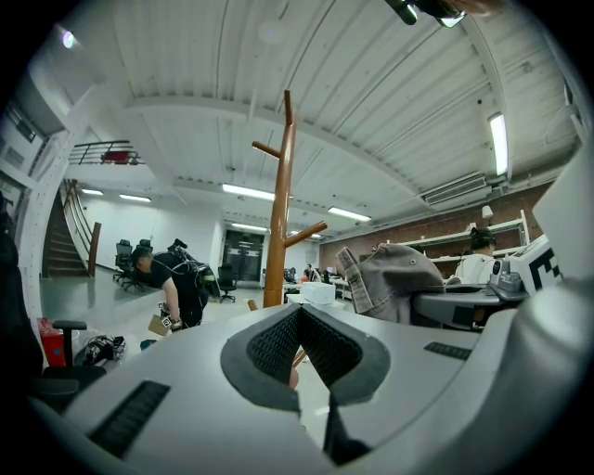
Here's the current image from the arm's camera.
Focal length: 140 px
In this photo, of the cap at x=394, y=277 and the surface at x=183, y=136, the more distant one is the surface at x=183, y=136.
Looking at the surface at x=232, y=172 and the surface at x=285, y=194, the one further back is the surface at x=232, y=172.
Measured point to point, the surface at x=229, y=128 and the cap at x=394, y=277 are 2.18m apart.
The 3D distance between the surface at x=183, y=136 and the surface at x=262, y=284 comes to 5.19m.
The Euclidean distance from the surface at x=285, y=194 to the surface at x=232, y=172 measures 2.67m.
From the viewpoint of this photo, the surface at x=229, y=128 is 1.44m away.
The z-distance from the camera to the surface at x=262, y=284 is 5.36m.
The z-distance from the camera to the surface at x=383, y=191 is 2.62m.
